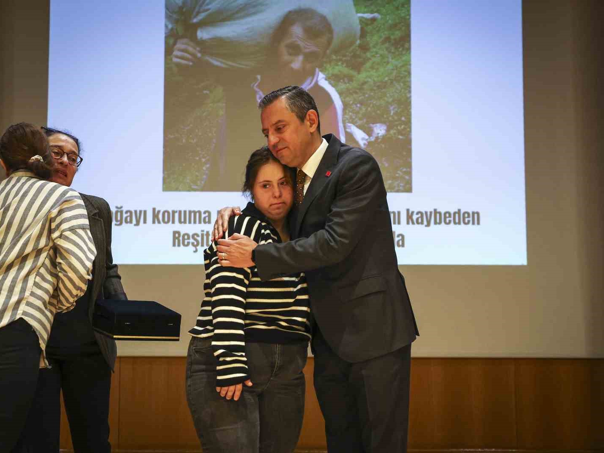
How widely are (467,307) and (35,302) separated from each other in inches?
110

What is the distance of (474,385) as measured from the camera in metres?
3.89

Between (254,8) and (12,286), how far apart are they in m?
2.78

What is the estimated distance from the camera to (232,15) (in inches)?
155

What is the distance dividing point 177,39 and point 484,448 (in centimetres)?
325

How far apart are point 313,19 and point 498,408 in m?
2.74

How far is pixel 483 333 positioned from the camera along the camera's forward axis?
12.6ft

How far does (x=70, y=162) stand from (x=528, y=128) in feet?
9.28

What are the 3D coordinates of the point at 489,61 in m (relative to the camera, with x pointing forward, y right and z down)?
(3.94, 1.21, -1.06)

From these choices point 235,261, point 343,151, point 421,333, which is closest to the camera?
point 235,261

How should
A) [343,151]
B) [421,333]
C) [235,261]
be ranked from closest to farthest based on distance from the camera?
[235,261], [343,151], [421,333]

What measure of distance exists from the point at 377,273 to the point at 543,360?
242 cm

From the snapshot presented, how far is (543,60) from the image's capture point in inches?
156

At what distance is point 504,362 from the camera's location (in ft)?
12.8

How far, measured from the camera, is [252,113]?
3896 mm

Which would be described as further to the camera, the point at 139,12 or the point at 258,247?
the point at 139,12

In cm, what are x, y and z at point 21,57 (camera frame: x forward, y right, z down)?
(394, -182, -109)

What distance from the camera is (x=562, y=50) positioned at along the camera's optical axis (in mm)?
3960

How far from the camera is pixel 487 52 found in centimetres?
395

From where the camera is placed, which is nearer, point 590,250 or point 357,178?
point 357,178

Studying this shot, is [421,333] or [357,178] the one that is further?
[421,333]

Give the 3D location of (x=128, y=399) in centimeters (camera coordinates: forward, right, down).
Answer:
(388, -111, 110)

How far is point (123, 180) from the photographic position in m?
3.82
